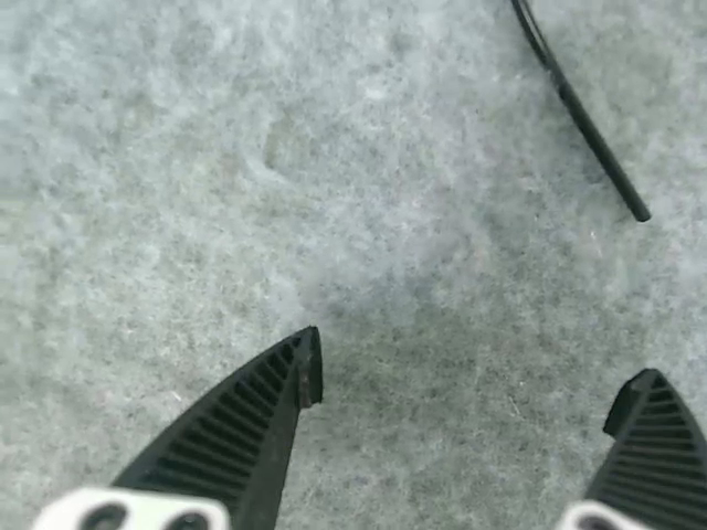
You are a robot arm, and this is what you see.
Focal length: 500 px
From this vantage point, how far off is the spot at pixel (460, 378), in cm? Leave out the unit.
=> 14.0
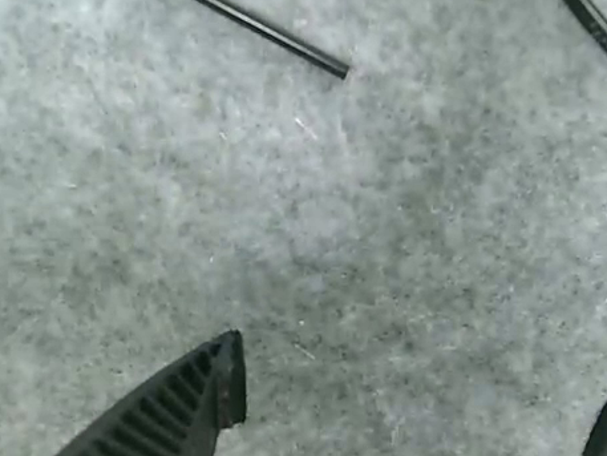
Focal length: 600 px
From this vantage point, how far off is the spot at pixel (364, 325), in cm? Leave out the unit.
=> 14.2
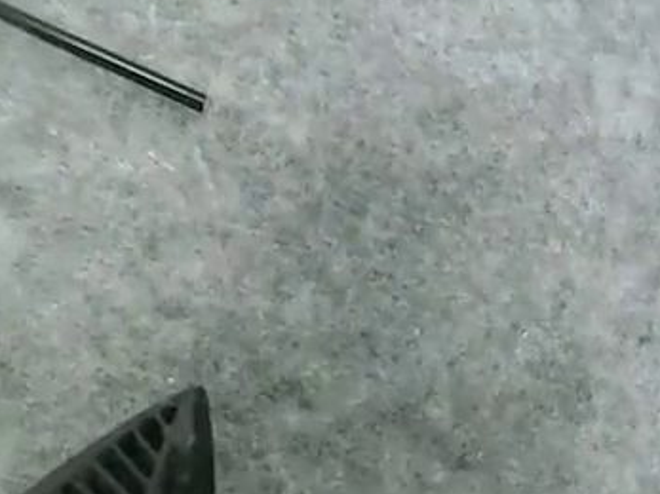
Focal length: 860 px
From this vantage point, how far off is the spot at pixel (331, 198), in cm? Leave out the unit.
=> 18.5
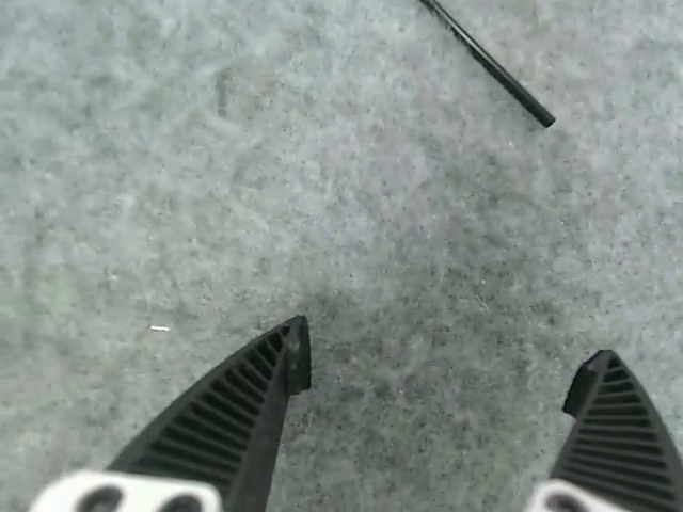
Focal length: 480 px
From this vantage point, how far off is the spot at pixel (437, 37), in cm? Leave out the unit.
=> 15.9
